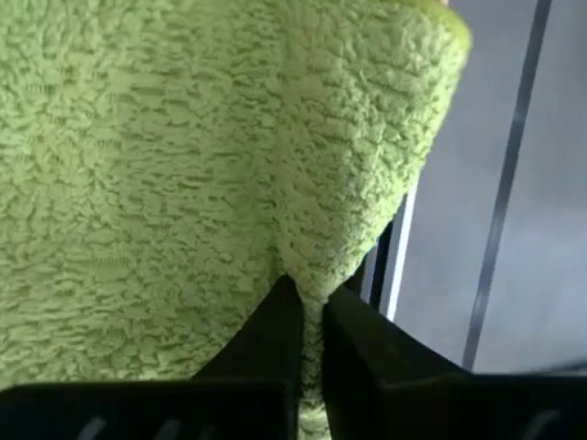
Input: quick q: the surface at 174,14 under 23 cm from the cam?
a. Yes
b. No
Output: a
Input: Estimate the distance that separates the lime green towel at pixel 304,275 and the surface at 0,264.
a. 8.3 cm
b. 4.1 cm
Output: a
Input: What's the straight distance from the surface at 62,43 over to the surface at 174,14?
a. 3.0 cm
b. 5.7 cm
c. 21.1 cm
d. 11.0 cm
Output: a
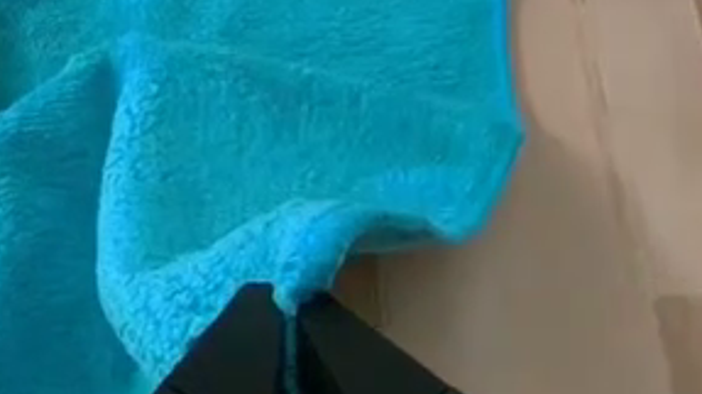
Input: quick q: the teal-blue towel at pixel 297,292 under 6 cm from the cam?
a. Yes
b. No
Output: b
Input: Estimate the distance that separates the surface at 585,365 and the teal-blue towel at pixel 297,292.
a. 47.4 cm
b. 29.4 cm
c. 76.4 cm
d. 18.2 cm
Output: d
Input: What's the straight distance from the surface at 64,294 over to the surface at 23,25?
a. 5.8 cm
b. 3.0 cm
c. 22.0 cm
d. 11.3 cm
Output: d
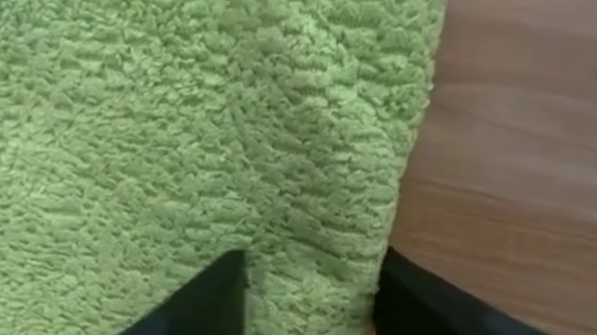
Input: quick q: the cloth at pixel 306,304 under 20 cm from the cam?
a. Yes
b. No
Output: a
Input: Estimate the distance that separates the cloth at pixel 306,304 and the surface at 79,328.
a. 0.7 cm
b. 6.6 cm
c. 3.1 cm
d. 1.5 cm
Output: b
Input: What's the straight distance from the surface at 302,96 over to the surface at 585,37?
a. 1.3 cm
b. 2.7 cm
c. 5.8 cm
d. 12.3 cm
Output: c
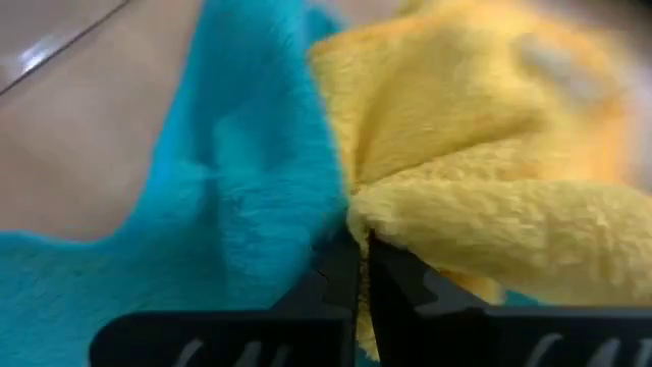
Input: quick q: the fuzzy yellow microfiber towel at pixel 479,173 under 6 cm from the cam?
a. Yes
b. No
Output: b
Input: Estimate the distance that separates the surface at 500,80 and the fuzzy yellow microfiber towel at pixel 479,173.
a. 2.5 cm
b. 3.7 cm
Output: b
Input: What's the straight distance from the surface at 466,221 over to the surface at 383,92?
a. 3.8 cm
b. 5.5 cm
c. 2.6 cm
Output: b
